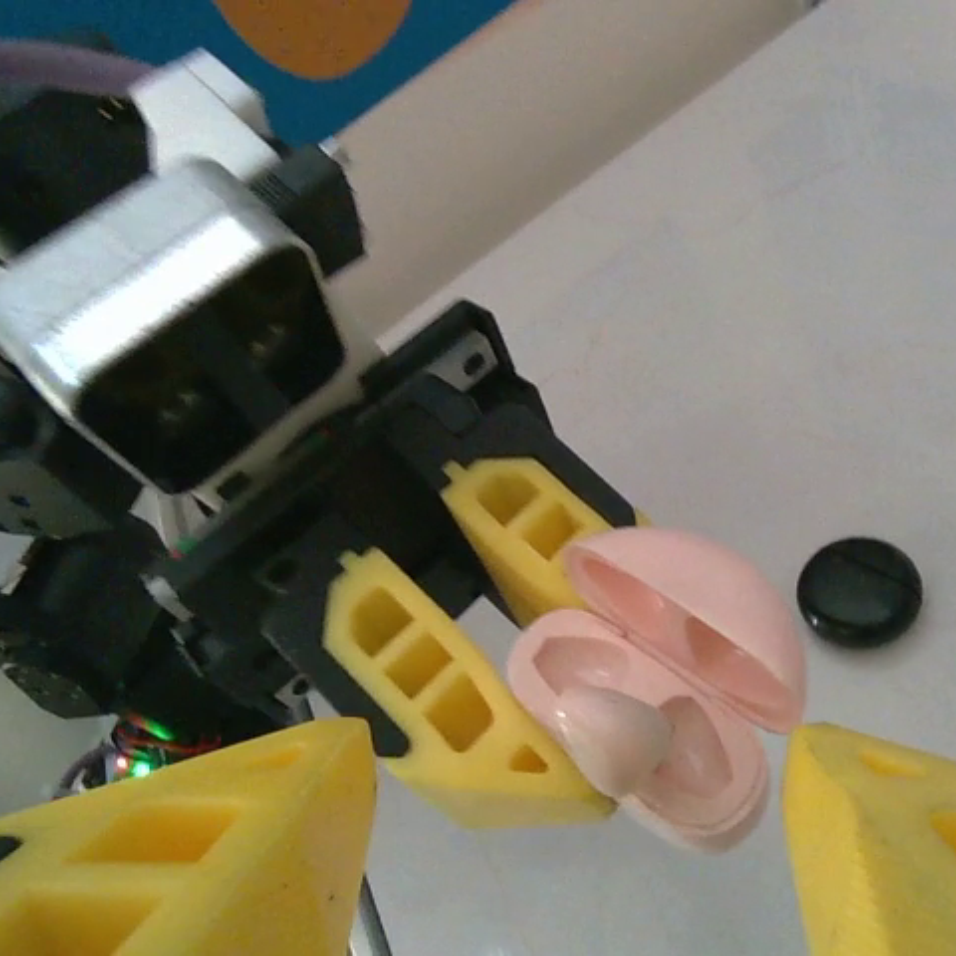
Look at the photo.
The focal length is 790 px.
Suppose the pale pink earbud at (618,735) is centered in the frame; which way should the camera turn to center the black round disc instead, left or right? Return JSON.
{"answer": "right"}
After a left-right flip of the picture, where would the pale pink earbud at (618,735) sit relative to the black round disc: left or right? Return JSON.
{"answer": "right"}
